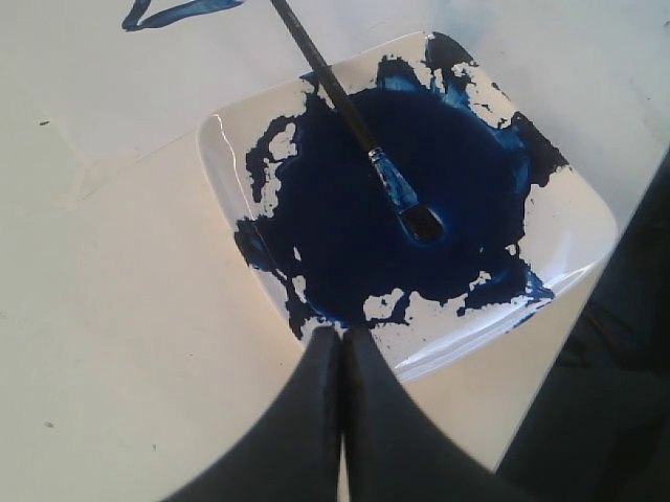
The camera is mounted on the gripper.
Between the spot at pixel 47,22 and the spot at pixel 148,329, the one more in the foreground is the spot at pixel 148,329.
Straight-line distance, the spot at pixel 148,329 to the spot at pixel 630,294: thirteen inches.
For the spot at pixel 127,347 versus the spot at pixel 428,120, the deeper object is the spot at pixel 428,120.
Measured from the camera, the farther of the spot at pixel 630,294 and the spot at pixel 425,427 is the spot at pixel 630,294.
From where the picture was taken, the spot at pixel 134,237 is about fourteen inches away.
